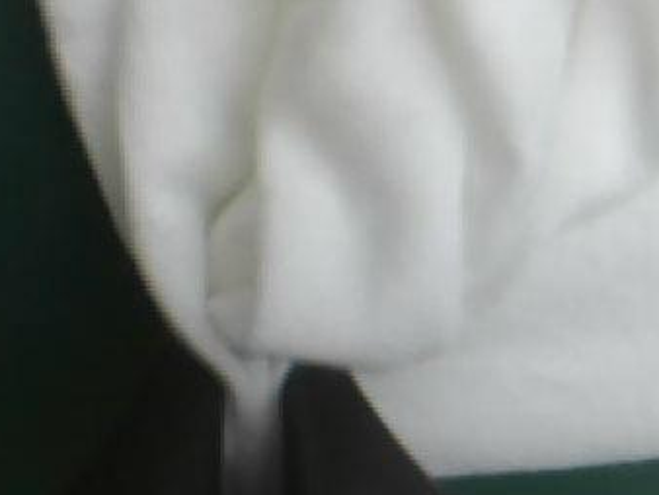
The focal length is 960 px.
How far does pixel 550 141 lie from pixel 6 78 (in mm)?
61

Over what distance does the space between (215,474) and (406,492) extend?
0.056 ft

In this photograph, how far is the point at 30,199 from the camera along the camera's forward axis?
0.364ft

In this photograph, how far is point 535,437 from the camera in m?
0.127

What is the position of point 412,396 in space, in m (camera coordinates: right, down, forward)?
(0.010, 0.018, 0.121)

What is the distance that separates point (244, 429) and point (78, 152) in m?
0.036

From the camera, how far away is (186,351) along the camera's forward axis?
10.6cm

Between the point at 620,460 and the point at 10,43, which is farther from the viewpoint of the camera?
the point at 620,460

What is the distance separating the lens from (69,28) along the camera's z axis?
99 millimetres

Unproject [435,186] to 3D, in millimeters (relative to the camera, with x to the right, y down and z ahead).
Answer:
(12, -7, 106)

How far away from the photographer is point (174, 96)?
0.334ft

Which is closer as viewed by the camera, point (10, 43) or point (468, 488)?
point (10, 43)

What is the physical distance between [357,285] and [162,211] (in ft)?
0.076

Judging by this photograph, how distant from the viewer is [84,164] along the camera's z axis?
0.110 m

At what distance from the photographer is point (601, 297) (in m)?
0.120

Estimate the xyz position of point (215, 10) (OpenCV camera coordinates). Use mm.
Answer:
(-12, -25, 100)

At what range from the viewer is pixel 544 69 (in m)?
0.106

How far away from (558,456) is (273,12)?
68 millimetres

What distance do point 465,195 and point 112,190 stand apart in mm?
39

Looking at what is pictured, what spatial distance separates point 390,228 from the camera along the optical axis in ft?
0.351
